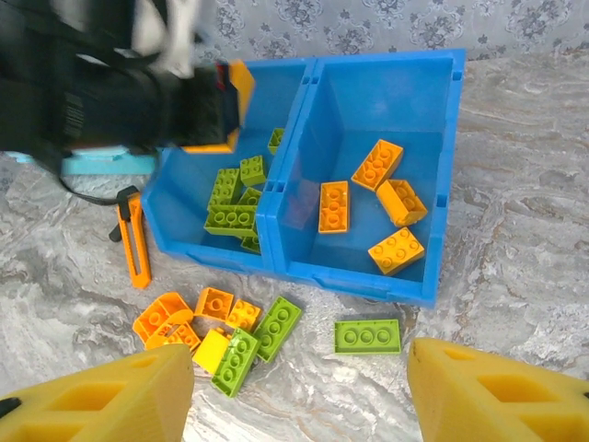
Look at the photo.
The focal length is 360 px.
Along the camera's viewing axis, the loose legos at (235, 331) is 15.0 in out.
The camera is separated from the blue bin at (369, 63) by 14.9 in.
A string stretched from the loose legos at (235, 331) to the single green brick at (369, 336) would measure 5.5 in.
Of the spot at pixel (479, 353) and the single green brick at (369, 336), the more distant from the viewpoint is the single green brick at (369, 336).
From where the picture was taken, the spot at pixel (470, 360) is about 3.0 in away.
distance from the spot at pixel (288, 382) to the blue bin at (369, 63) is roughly 13.5 in
